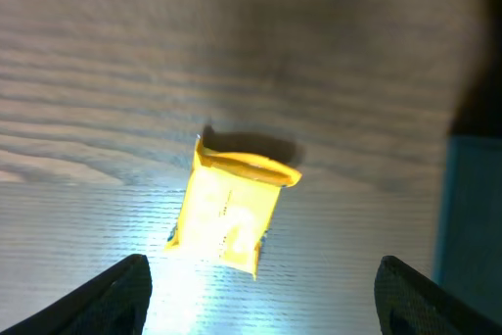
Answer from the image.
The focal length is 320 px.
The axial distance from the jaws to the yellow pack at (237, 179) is 8 centimeters.
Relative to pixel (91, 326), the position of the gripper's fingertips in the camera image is higher.
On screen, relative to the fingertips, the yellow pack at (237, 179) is higher.
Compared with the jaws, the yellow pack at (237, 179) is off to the left.
